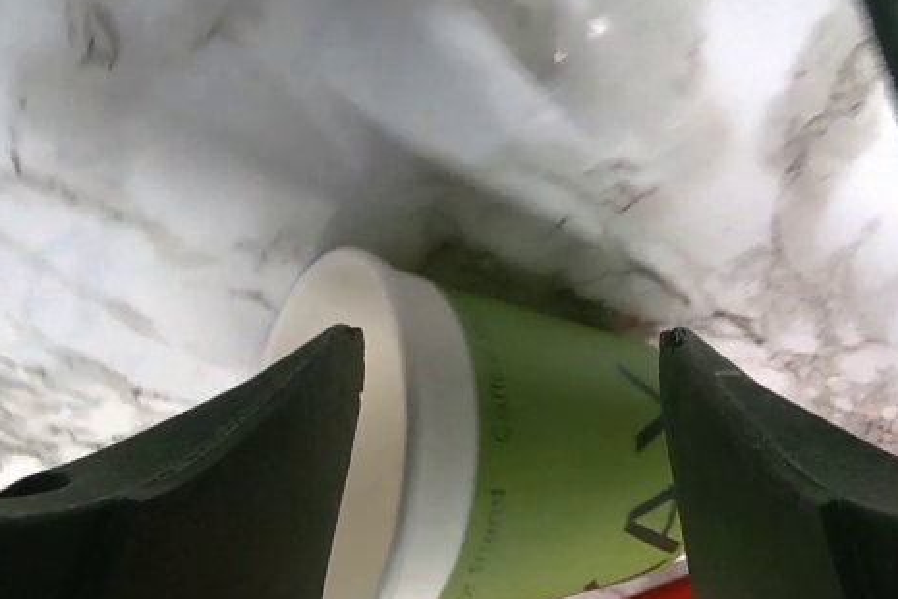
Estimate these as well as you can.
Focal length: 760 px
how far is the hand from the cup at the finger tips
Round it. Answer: Straight-line range from the fingertips to the cup: 3 centimeters.
